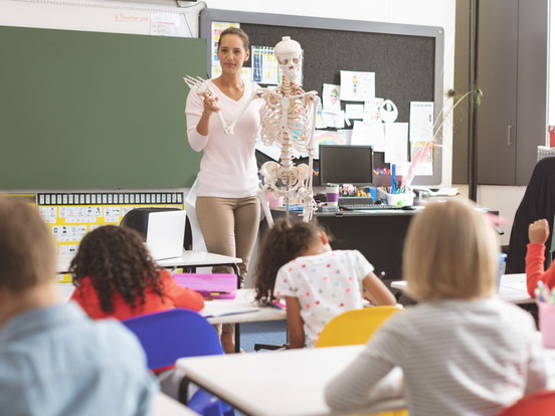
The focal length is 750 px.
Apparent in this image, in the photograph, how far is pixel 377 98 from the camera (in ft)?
19.3

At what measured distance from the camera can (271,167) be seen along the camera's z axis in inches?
160

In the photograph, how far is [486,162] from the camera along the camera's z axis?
662 centimetres

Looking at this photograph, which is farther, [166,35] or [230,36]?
[166,35]

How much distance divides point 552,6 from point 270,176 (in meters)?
3.44

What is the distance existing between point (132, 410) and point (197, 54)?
438cm

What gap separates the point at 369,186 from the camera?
5749 millimetres

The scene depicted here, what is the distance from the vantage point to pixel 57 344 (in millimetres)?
963

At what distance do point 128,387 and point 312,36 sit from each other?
494cm

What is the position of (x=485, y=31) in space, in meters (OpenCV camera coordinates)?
(1.81, -1.54, 6.52)

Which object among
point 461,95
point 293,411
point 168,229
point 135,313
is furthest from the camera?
point 461,95

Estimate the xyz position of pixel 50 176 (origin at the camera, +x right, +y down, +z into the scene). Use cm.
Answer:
(-149, -21, 498)

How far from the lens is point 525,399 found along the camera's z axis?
1331mm

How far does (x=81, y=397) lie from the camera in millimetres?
979

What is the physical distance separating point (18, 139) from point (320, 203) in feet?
6.69

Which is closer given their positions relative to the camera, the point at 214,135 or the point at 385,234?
the point at 214,135

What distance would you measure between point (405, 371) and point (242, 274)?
8.00ft

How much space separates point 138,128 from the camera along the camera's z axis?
5.13m

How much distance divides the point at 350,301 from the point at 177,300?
1.81 feet

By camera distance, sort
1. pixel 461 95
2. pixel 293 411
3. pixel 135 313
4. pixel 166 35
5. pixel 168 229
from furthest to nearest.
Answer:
1. pixel 461 95
2. pixel 166 35
3. pixel 168 229
4. pixel 135 313
5. pixel 293 411

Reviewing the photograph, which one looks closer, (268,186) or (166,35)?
(268,186)

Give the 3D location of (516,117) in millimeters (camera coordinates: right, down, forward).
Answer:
(2042, -778, 6398)

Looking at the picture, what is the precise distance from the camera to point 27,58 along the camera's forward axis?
488 cm
